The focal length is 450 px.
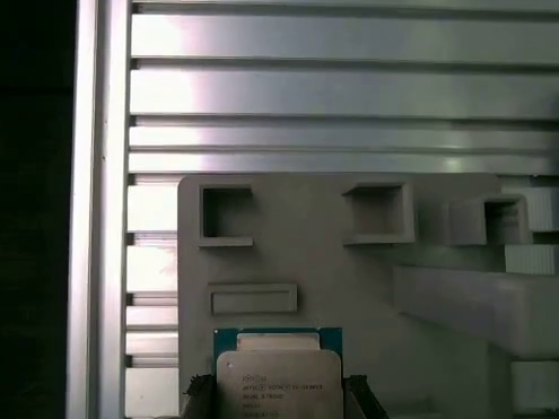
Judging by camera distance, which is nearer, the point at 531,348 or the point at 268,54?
the point at 531,348

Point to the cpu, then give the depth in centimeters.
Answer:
(278,409), 14.9 centimeters

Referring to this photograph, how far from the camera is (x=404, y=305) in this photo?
0.936ft

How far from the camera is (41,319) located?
105.8cm

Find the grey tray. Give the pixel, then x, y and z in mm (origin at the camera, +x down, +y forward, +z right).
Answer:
(365, 262), at (35, 297, 56)

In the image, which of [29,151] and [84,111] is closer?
[84,111]

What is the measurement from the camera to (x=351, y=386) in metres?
0.145

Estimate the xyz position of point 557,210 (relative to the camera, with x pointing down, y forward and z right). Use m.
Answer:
(0.001, 0.320, 0.192)

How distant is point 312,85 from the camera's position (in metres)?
0.311

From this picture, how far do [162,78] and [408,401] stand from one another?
0.269 metres

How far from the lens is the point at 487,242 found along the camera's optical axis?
0.298 m

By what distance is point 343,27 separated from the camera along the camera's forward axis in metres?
0.317

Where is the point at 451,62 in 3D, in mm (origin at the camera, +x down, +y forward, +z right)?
(-103, 322, 120)

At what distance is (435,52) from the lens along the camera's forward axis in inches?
12.66

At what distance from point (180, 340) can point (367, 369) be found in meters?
0.123

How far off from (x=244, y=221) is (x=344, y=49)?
14.0 centimetres

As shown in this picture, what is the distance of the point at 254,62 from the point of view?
0.310 meters

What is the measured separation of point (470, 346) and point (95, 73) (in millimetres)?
310

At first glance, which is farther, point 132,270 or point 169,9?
point 169,9
